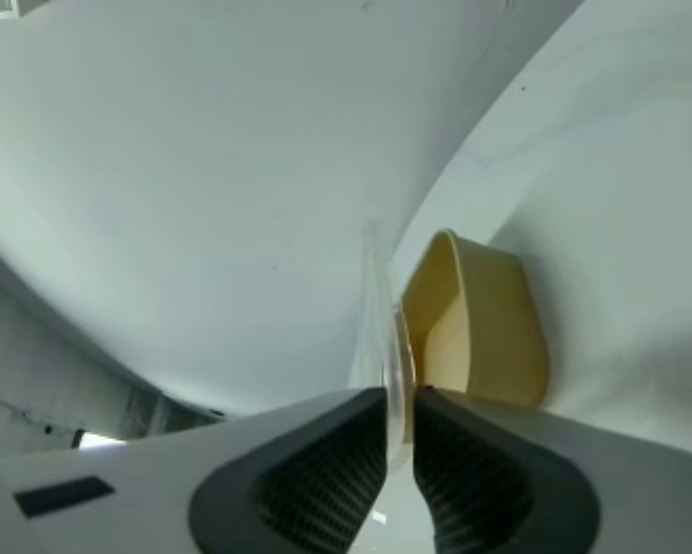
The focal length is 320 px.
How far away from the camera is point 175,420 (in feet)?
10.96

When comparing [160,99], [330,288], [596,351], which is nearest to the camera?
[596,351]

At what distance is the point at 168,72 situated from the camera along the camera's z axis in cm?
31.5

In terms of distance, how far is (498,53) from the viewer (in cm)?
23.7

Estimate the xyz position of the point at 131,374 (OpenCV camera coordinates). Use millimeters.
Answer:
(-1745, 811, 2371)

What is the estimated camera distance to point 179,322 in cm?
101.2

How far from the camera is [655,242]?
0.273 ft

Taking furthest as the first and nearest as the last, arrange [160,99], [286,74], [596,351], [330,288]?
[330,288] → [160,99] → [286,74] → [596,351]

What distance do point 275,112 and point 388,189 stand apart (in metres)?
0.18

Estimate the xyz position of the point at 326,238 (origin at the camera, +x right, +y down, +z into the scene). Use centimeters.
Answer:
(-3.4, -6.5, 53.4)

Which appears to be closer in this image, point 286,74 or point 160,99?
point 286,74

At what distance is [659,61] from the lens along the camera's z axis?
0.07 meters

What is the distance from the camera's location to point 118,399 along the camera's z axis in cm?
261.6

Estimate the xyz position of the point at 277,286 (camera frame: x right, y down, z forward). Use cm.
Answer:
(-15.0, 2.2, 70.2)

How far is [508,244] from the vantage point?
189mm

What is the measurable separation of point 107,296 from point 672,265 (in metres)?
1.29

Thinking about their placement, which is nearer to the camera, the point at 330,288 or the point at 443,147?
the point at 443,147

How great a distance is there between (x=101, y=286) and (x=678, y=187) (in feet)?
4.05

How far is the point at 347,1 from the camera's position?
22.8 centimetres

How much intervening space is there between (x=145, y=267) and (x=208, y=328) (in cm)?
31.8

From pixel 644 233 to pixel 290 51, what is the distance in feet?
1.11

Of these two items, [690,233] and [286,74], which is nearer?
[690,233]

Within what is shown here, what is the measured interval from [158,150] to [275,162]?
0.618 ft
